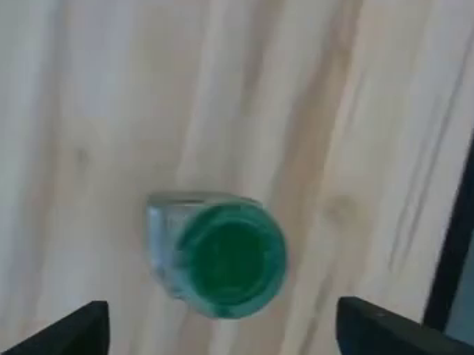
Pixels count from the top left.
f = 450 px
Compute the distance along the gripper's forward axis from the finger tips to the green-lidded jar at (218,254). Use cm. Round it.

around 6 centimeters

